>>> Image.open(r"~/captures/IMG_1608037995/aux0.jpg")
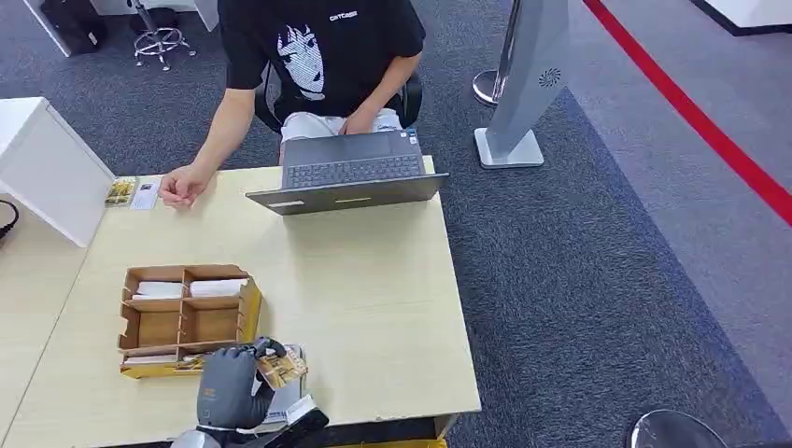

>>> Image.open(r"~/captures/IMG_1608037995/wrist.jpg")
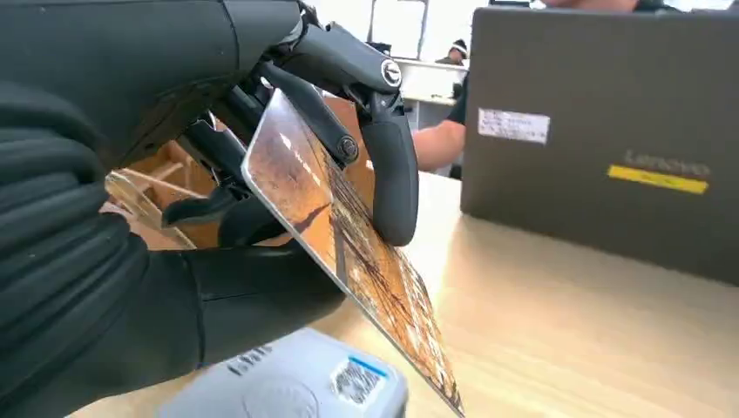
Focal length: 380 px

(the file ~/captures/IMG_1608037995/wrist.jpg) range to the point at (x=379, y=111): 0.14m
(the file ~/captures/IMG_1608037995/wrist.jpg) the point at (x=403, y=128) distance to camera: 0.14m
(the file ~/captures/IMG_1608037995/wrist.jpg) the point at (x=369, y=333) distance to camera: 0.25m
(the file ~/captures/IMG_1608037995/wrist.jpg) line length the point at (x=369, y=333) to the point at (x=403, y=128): 0.16m
